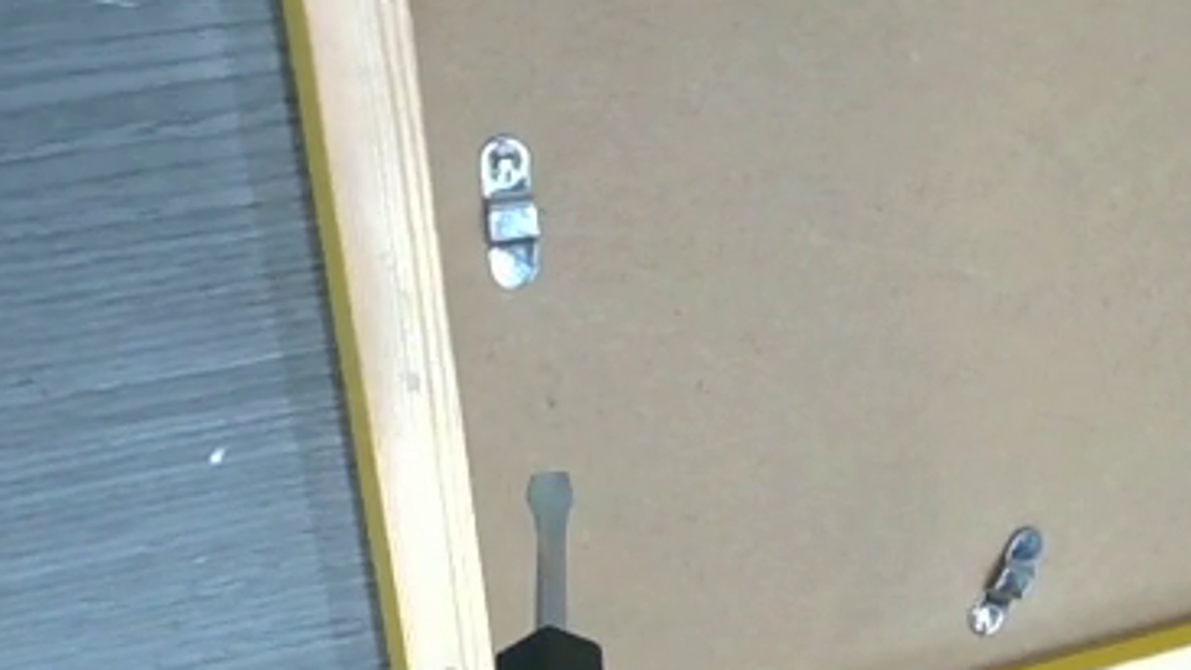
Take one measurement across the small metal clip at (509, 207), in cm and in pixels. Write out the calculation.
Real span ~ 2.3 cm
Edges: (504, 137), (516, 286)
Span in pixels = sqrt((516 - 504)**2 + (286 - 137)**2) = 149 px
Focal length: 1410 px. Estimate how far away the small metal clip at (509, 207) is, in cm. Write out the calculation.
Distance from the camera = focal length * real span / span in pixels = 1410 * 2.3 / 149 = 21.8 cm
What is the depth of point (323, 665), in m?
0.253
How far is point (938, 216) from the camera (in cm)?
24.9
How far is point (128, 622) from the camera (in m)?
0.239
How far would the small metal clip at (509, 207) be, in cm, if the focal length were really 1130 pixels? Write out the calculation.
Distance from the camera = focal length * real span / span in pixels = 1130 * 2.3 / 149 = 17.4 cm
